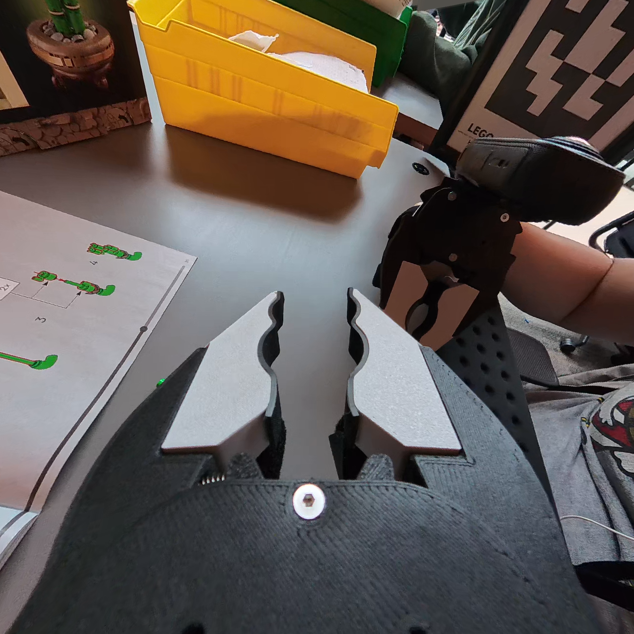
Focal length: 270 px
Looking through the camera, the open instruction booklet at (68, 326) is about 0.186 m away.
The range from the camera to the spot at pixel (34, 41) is 0.214 m.
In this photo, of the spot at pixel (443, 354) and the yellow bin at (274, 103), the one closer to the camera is the spot at pixel (443, 354).
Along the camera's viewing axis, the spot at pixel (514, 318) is 1.487 m out.
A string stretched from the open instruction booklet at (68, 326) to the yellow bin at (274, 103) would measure 0.310 m.
